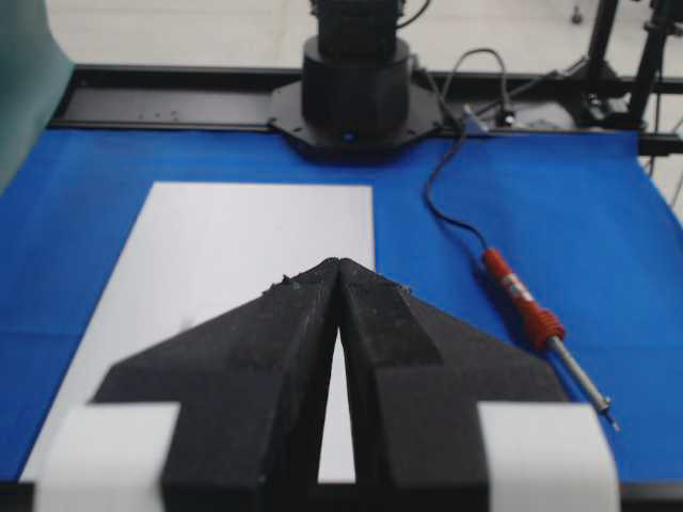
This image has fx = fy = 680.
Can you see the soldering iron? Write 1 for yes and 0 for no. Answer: 1
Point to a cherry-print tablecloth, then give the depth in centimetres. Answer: I can't see the cherry-print tablecloth here.
